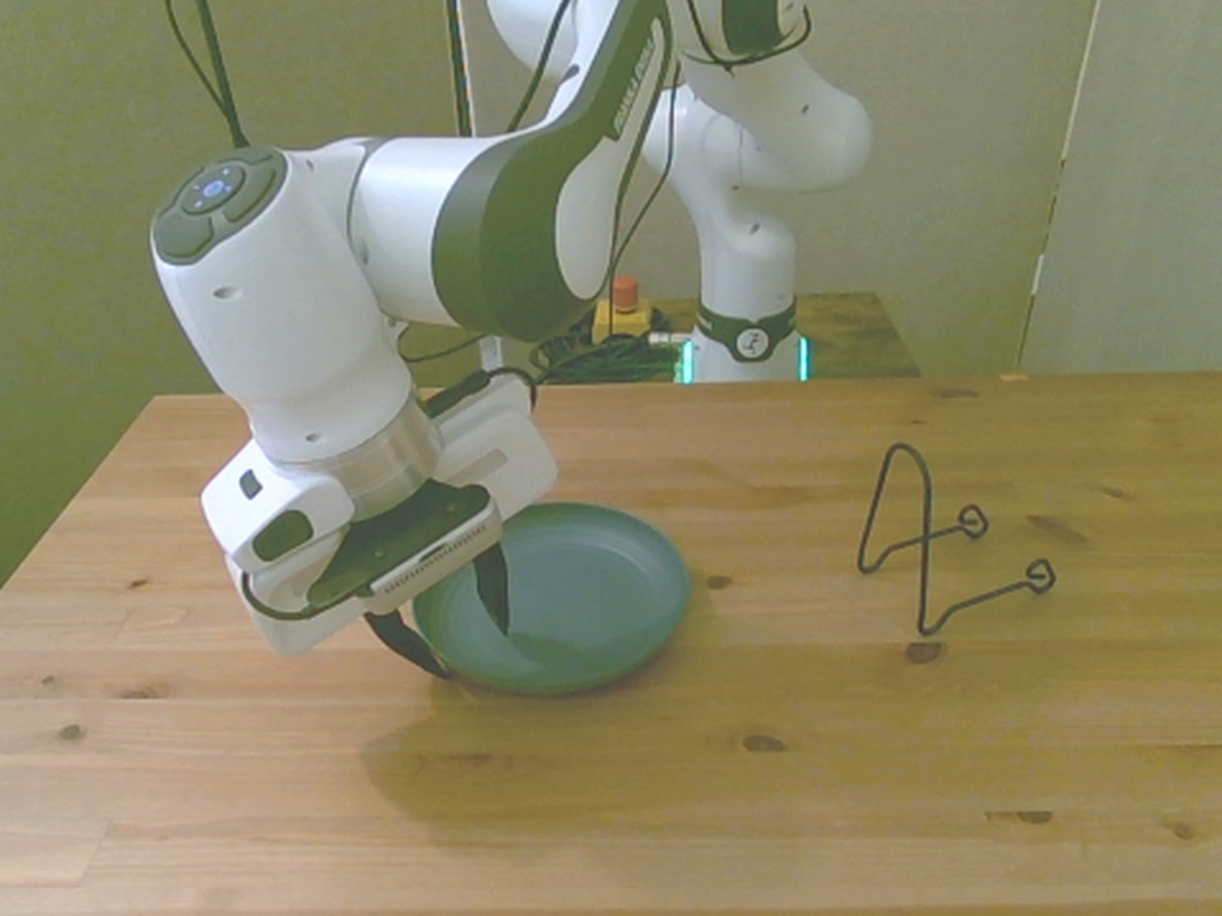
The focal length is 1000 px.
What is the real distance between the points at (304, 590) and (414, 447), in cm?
10.9
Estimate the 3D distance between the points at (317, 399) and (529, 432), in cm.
14.8
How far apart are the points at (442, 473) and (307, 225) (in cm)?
17.7
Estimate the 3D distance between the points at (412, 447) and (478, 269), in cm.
11.5
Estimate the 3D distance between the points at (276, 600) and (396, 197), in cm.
23.1
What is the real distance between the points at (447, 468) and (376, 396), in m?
0.088
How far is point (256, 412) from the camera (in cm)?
48.7
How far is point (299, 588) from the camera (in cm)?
55.7
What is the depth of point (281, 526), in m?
0.513
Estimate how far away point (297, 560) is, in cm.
54.6
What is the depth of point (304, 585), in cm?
55.8
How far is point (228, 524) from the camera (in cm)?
51.7
